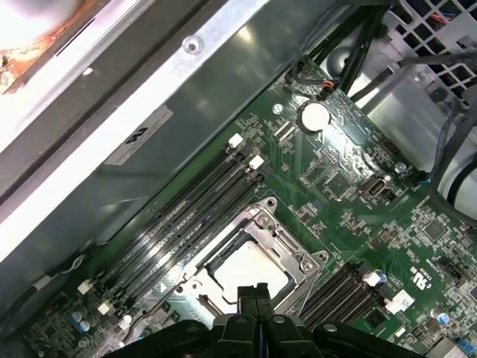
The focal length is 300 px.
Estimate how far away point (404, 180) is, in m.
0.219
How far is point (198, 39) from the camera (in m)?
0.069
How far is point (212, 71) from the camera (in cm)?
11.3
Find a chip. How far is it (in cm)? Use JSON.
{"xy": [434, 230], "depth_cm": 21.9}
